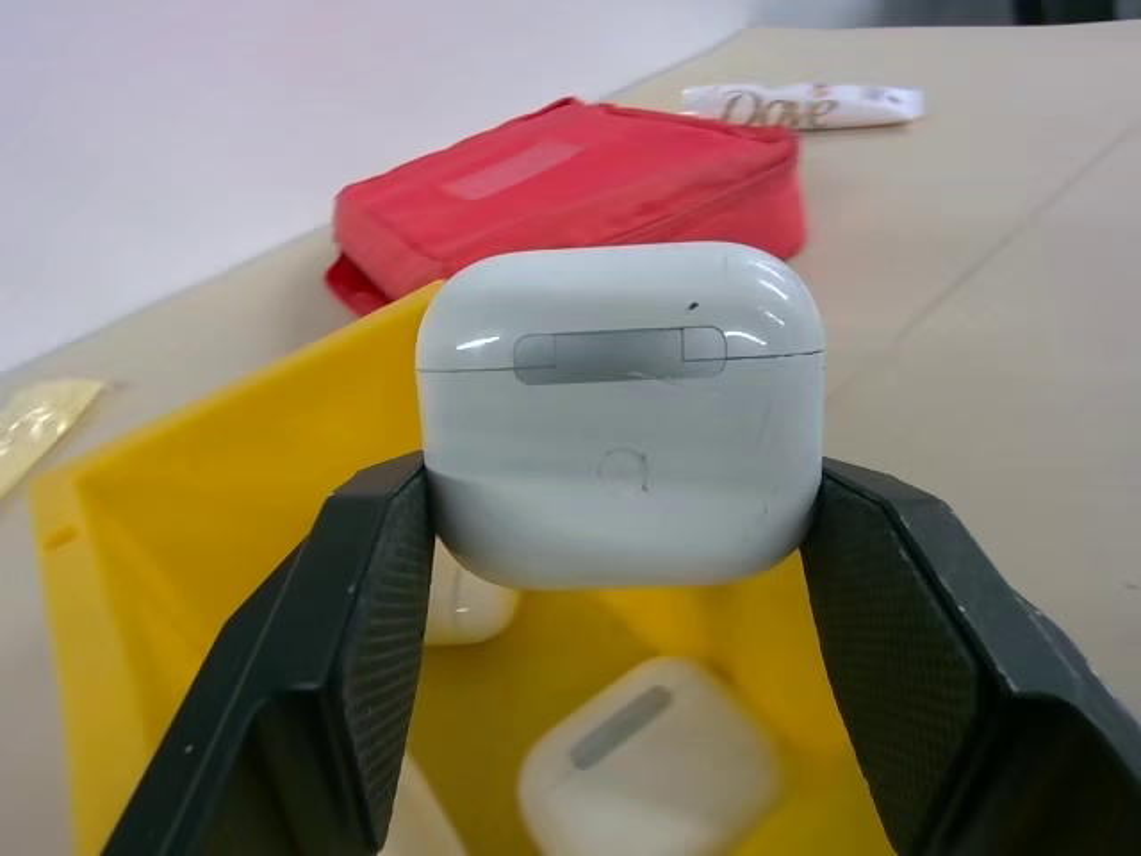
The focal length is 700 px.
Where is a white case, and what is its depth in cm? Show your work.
Location: (619, 412)
Opposite edges: (423, 422), (822, 409)
Apparent span = √((822 − 423)² + (422 − 409)²) = 399 px
Actual span ≈ 5.0 cm
Depth = focal length × actual span ÷ apparent span = 700 × 5.0 ÷ 399 = 8.8 cm
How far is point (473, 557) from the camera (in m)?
0.093
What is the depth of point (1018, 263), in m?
0.342
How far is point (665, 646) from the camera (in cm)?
19.8
